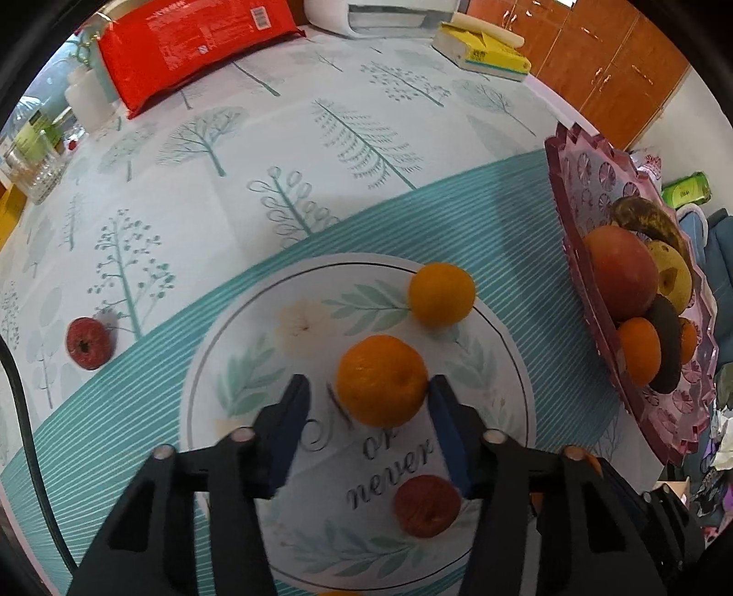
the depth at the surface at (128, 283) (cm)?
14.1 cm
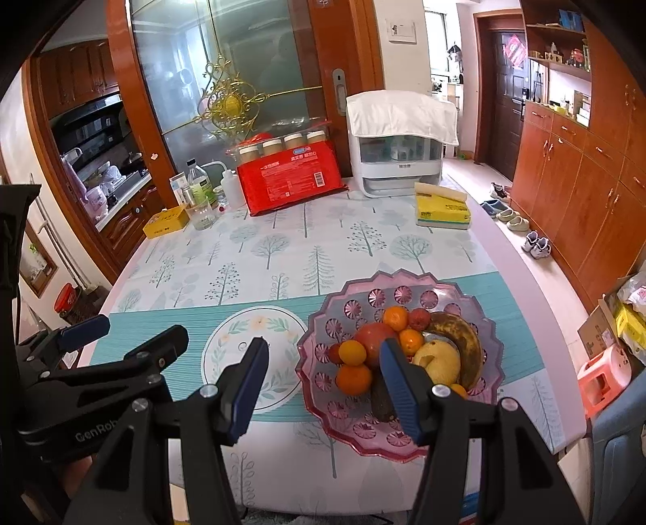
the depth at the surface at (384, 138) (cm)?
53.9 cm
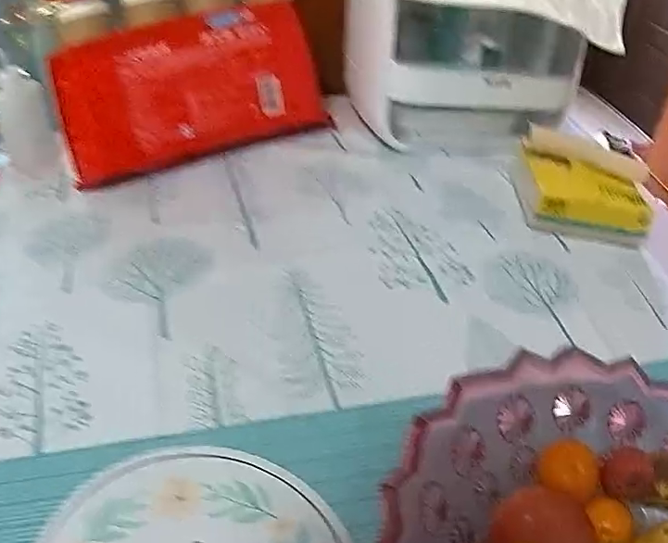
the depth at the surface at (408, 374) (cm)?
39.8 cm
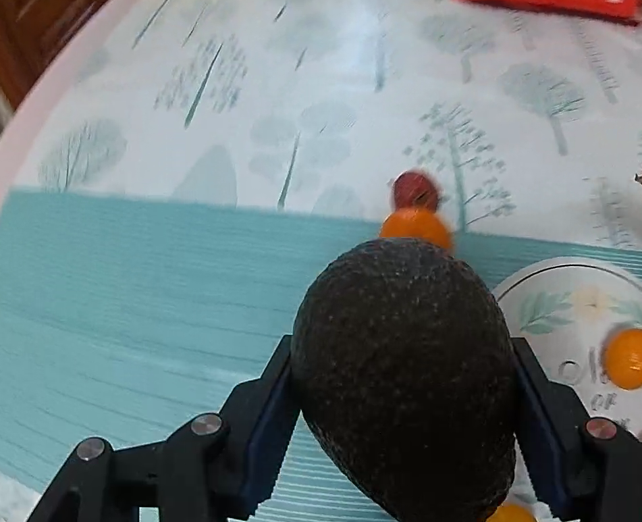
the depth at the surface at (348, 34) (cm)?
37.0 cm
